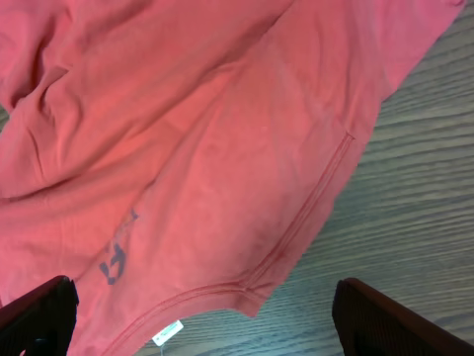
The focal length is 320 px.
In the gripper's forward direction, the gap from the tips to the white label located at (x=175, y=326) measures 143 mm.
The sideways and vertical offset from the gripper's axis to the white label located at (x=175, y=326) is 28 mm to the left and 182 mm down.
